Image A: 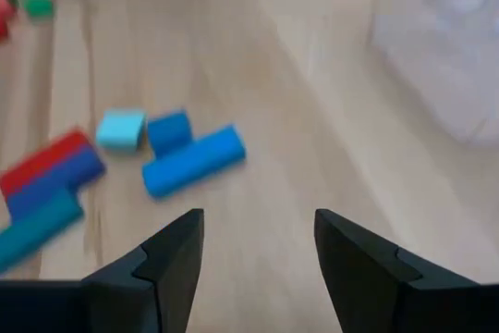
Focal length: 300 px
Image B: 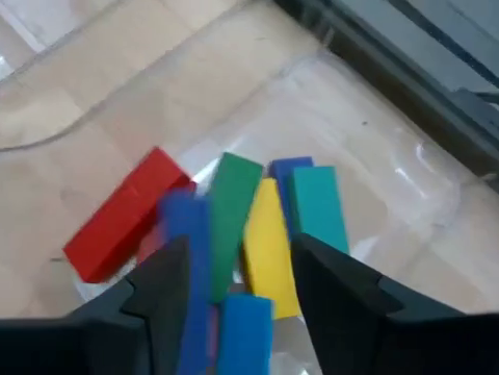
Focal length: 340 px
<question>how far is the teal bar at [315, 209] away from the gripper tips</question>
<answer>Approximately 89 millimeters</answer>
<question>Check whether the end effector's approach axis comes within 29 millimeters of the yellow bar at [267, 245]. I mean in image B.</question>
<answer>No</answer>
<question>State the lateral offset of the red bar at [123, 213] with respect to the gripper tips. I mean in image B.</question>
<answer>54 millimeters left</answer>
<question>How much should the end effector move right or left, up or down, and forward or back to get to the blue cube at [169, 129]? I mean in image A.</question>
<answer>59 millimeters left; 3 millimeters up; 129 millimeters forward</answer>
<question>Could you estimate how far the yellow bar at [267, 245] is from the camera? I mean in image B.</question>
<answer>Approximately 184 millimeters</answer>
